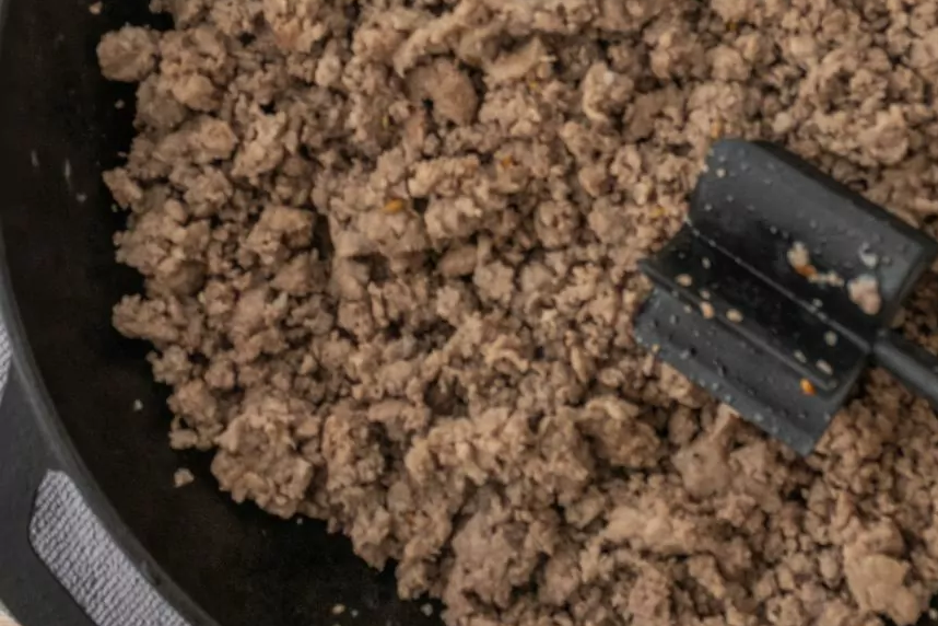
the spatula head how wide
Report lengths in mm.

I'd put it at 61 millimeters.

